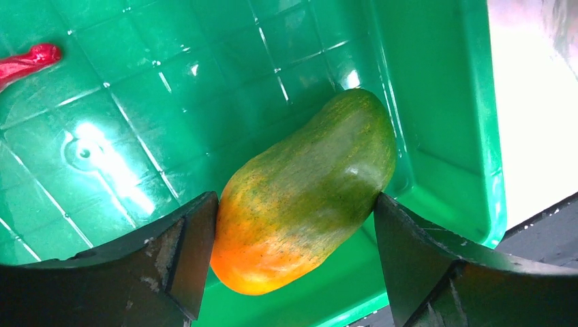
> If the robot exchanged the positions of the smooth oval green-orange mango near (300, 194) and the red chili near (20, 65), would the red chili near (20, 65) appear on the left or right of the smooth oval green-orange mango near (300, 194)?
Right.
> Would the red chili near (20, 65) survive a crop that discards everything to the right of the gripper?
Yes.
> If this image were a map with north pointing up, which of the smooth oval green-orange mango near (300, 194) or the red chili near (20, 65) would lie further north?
The red chili.
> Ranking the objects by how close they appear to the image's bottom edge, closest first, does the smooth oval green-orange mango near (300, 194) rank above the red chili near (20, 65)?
Yes.
